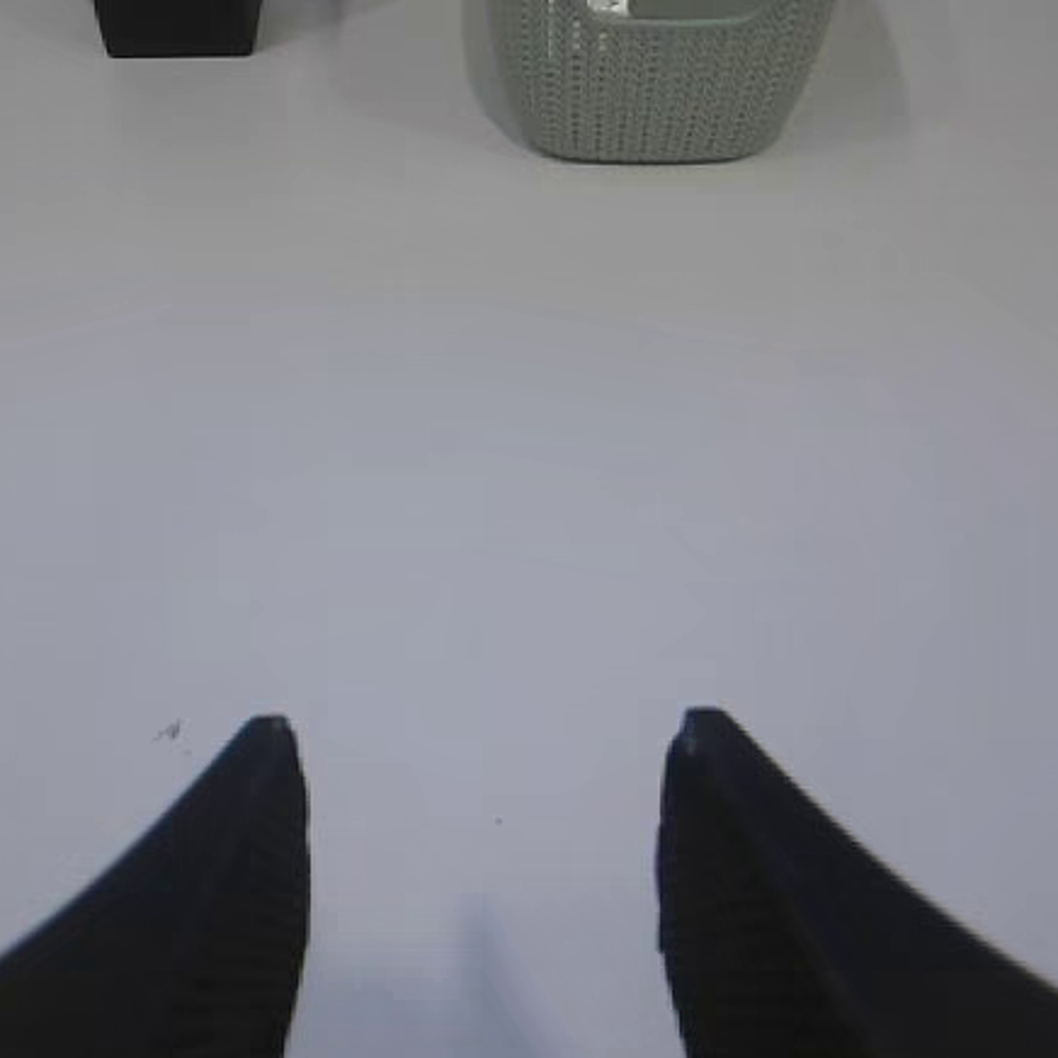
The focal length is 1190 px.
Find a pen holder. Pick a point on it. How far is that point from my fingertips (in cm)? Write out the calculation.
Where the fingertips would meet: at (476, 747), depth ≈ 12.1 cm
Pen holder: at (171, 6), depth ≈ 58.6 cm
Forward = object depth − fingertip depth = 58.6 − 12.1 = 46.5 cm
Right of the fingertips ≈ -15.4 cm
Down from the fingertips ≈ -26.6 cm
Total distance = √(forward² + right² + down²) = √(46.5² + (-15.4)² + (-26.6)²) = 55.7 cm
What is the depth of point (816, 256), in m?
0.506
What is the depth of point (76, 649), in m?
0.389
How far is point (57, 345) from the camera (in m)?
0.476
